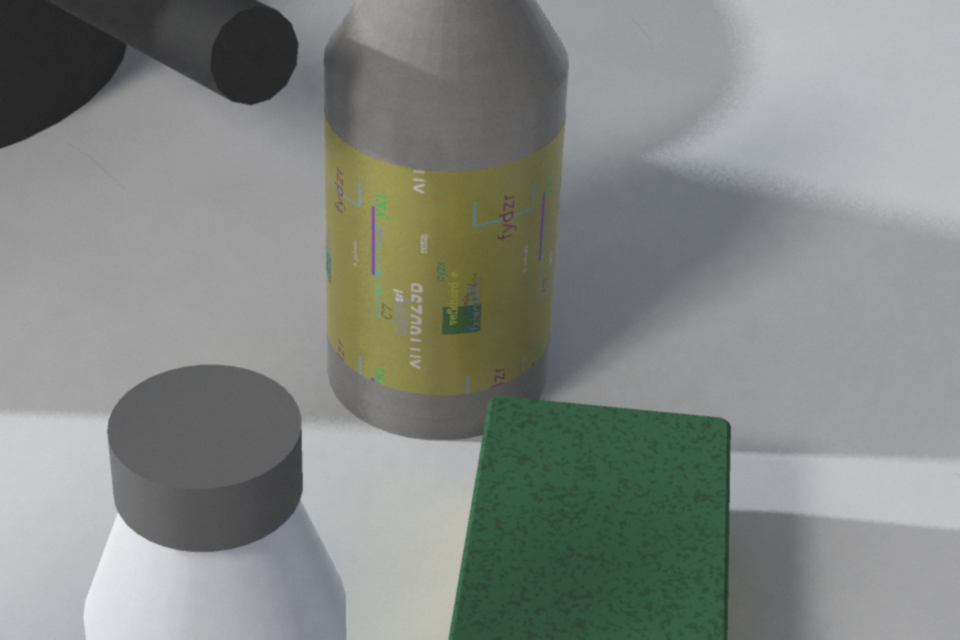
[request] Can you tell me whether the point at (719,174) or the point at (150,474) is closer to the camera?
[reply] point at (150,474)
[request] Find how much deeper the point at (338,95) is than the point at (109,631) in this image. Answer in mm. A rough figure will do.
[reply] 143
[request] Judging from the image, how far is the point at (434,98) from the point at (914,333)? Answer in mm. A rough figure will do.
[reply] 173
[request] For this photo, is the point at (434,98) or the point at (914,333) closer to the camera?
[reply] point at (434,98)
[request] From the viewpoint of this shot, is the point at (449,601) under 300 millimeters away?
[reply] No.
